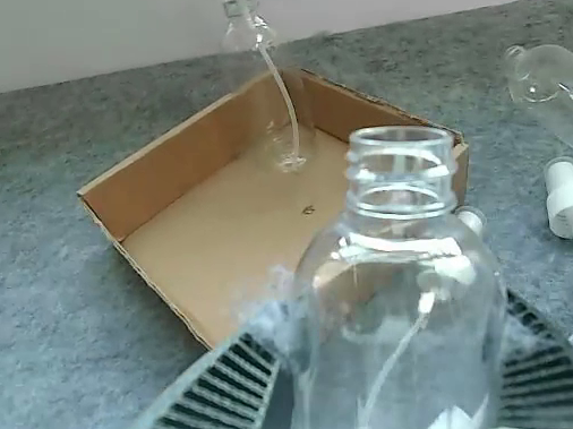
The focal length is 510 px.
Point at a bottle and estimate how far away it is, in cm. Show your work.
Location: (281, 117)
Opposite edges: (228, 73), (284, 50)
Size in the image = sqrt((284 - 228)^2 + (73 - 50)^2) = 61 px
True size: about 3.2 cm
Depth = focal length * true size / size in the image = 510 * 3.2 / 61 = 26.8 cm
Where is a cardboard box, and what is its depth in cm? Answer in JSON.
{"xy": [203, 221], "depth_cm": 30.5}
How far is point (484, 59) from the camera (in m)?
0.368
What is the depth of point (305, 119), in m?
0.304
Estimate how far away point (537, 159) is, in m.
0.292
